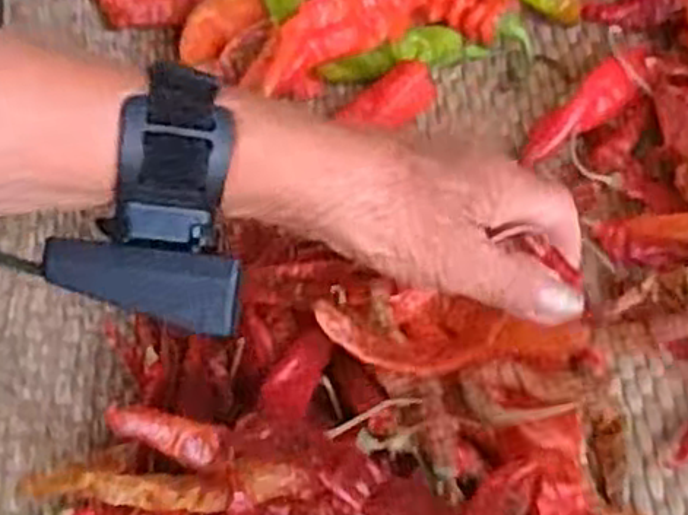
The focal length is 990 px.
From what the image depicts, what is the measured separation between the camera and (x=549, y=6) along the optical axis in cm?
52.7

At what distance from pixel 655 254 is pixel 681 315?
39 millimetres

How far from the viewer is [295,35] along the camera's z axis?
1.516 feet

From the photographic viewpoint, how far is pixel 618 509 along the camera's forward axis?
0.397 metres

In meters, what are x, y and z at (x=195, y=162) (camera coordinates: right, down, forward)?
(-0.049, -0.031, 0.323)

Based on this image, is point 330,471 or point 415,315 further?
point 415,315

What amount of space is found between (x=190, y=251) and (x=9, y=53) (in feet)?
0.288

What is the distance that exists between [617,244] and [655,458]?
0.318 feet

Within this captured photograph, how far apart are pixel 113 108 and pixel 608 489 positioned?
246 mm

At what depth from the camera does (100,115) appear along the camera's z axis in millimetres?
314

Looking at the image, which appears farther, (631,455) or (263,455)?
(631,455)

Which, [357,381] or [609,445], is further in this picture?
[609,445]

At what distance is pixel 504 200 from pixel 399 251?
5.0 centimetres

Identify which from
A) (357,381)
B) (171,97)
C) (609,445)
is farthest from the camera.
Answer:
(609,445)

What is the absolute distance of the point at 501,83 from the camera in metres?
0.525

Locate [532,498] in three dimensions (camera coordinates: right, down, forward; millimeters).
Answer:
(68, 87, 357)

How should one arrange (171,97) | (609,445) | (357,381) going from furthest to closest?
1. (609,445)
2. (357,381)
3. (171,97)

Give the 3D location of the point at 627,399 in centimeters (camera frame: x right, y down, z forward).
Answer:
(12.3, 6.1, 42.9)

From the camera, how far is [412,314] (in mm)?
381

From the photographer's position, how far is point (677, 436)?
422 millimetres

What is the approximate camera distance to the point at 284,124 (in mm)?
330

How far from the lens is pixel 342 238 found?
0.346m

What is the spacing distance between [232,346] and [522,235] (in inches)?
4.82
